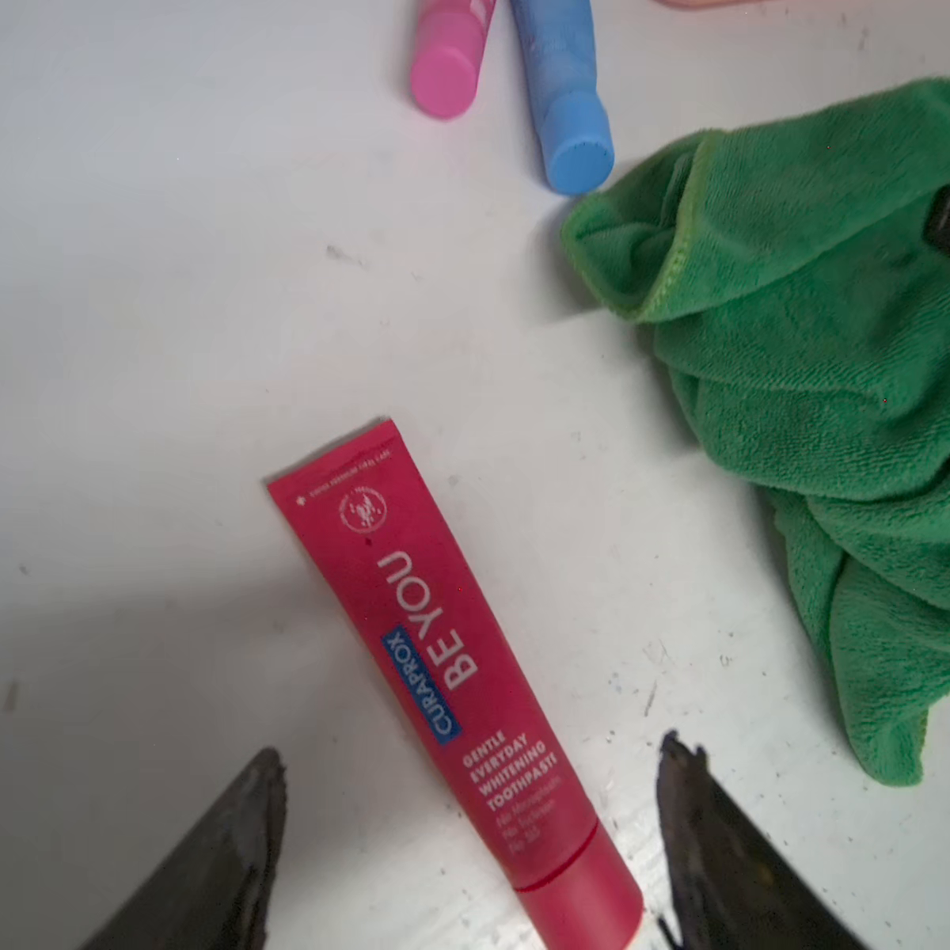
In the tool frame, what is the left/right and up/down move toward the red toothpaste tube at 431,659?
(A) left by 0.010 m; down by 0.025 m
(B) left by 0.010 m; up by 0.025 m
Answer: A
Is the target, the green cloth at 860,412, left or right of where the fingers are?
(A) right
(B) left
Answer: A
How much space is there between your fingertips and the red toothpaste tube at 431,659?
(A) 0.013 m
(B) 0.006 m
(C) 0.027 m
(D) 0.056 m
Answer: D
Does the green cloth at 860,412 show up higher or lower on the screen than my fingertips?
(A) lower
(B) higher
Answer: B
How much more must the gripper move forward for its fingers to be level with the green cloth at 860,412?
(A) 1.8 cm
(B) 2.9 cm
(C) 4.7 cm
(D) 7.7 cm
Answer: D
